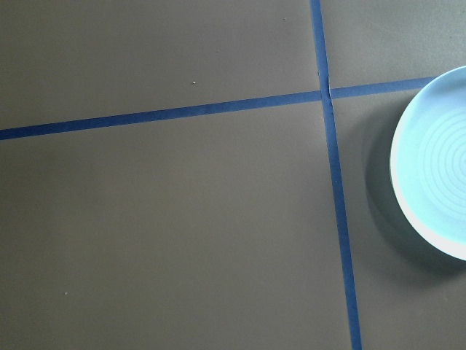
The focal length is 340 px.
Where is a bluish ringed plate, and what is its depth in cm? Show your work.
Location: (437, 168)
Opposite edges: (427, 84), (427, 241)
Size in the image = 241 - 84 = 157 px
True size ~ 14.9 cm
Distance = focal length * true size / size in the image = 340 * 14.9 / 157 = 32.3 cm
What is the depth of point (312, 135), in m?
0.34
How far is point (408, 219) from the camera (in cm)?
33.0
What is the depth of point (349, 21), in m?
0.34
